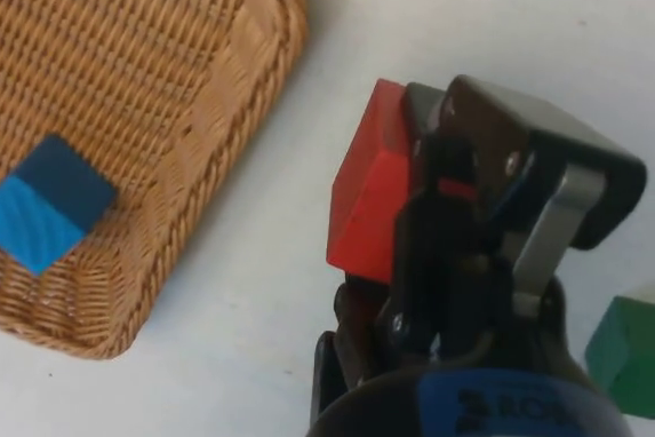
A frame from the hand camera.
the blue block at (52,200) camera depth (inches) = 14.6
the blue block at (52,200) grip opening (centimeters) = 6.7
